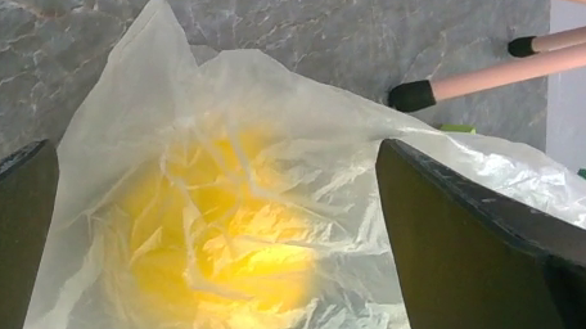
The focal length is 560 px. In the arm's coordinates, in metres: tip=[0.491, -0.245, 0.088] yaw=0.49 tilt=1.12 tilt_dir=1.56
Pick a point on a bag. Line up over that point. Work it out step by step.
Bag: at (216, 288)
Spot straight below the gripper: (72, 140)
Offset right in the image ~ 0.042 m
Offset up in the image ~ -0.057 m
Image right, in the arm's axes = (cos(yaw), sin(yaw)) = (cos(0.49), sin(0.49)) = (0.882, 0.471)
Image up, in the arm's axes = (-sin(yaw), cos(yaw)) = (-0.471, 0.882)
Move = offset right * image right + offset up * image up = 0.042 * (0.882, 0.471) + (-0.057) * (-0.471, 0.882) = (0.064, -0.030) m
Target = tip + move = (0.491, -0.245) + (0.064, -0.030) = (0.555, -0.275) m
Length of the move = sqrt(0.064**2 + (-0.030)**2) = 0.071 m
Lined up to begin with (within 0.02 m)? 0.071 >= 0.02, so no
